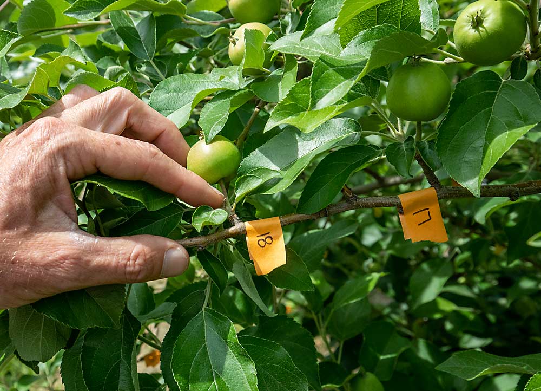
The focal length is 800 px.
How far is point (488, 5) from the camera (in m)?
0.492
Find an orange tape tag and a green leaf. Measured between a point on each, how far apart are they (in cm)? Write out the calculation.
Orange tape tag: pixel (265, 244), depth ≈ 54.2 cm
Green leaf: pixel (291, 155), depth ≈ 53.8 cm
Difference across the image ≈ 6.3 cm
Depth difference = 54.2 − 53.8 = 0.4 cm
Straight-line distance = √(difference across the image² + depth difference²) = √(6.3² + 0.4²) = 6.3 cm
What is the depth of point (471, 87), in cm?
51.8
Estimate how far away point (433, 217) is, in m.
0.549
